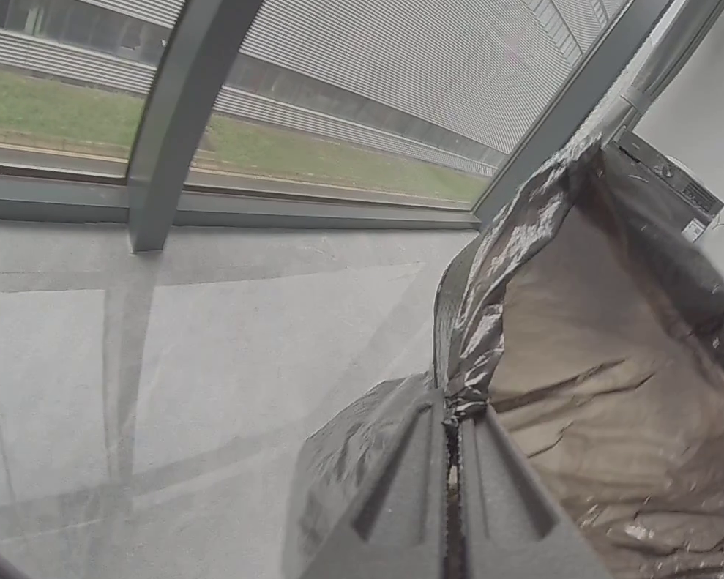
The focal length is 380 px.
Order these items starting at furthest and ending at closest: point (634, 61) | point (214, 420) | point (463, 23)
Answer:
point (634, 61) → point (463, 23) → point (214, 420)

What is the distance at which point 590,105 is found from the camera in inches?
47.79

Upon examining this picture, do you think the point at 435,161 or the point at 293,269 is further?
the point at 435,161

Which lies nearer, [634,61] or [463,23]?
[463,23]

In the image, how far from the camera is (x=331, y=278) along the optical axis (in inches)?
38.93

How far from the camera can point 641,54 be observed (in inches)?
46.38

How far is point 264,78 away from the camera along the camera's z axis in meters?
0.72

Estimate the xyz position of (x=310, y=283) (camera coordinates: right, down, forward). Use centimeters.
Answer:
(-12.4, -1.2, 93.6)

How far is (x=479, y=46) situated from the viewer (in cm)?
90.8

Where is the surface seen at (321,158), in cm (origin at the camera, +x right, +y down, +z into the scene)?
(-11.8, -34.9, 99.7)

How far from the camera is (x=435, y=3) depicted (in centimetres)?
72.6

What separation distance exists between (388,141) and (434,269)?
469 millimetres

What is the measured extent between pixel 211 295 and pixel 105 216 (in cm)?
27.1

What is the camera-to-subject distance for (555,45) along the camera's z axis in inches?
41.33

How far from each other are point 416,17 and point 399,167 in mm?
519

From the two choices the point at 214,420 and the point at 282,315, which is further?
the point at 282,315

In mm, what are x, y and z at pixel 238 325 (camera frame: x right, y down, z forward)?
(-239, 73, 749)

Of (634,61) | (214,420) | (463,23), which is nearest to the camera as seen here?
(214,420)

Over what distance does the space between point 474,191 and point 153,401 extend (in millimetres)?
1452

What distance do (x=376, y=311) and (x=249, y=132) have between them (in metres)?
0.53

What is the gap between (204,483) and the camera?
1.717 feet

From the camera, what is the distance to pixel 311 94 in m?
0.81

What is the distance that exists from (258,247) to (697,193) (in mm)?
1543
